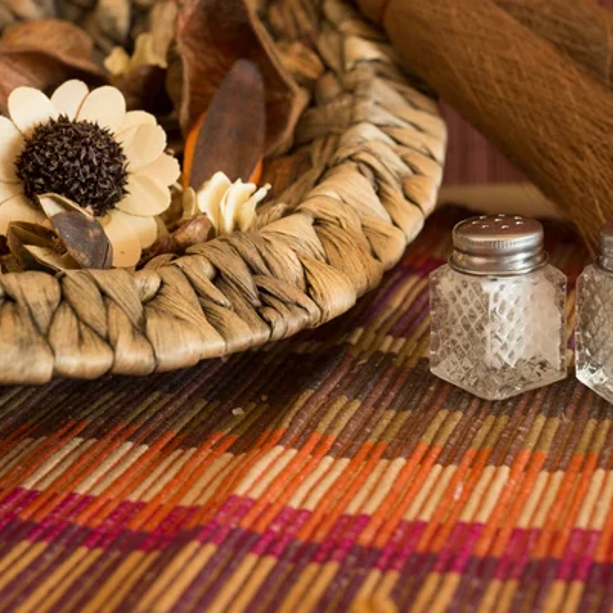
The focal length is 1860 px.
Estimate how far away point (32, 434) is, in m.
0.51
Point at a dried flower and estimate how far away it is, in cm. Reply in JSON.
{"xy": [77, 163], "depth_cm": 53.5}
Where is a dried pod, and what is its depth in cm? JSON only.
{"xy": [229, 131], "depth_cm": 58.4}
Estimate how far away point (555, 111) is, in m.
0.59
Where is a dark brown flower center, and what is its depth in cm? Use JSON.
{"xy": [74, 164], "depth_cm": 53.5}
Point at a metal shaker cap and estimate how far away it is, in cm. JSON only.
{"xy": [497, 245], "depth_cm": 50.4}
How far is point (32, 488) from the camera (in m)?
0.48
